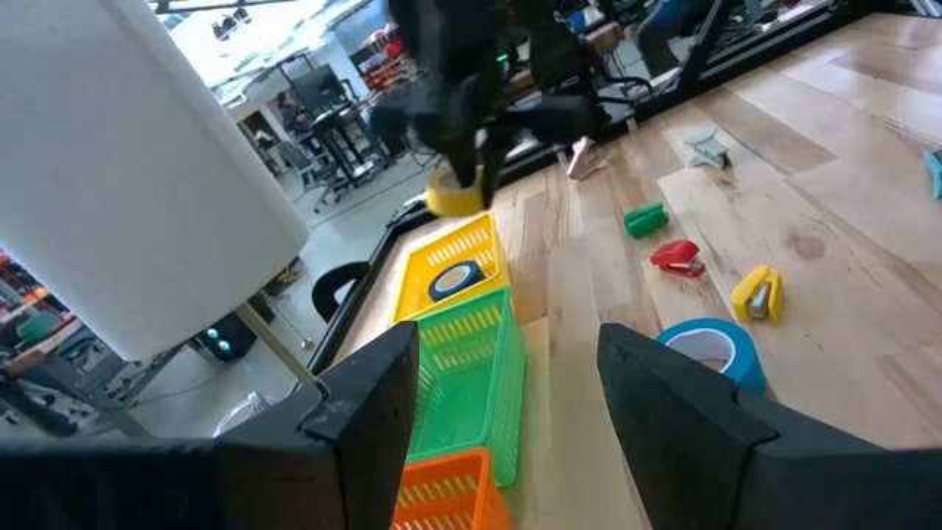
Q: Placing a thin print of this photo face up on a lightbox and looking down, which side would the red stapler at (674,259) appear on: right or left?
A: right
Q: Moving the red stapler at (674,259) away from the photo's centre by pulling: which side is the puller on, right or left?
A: right
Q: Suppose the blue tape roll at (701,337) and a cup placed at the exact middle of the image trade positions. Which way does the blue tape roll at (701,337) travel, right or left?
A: left
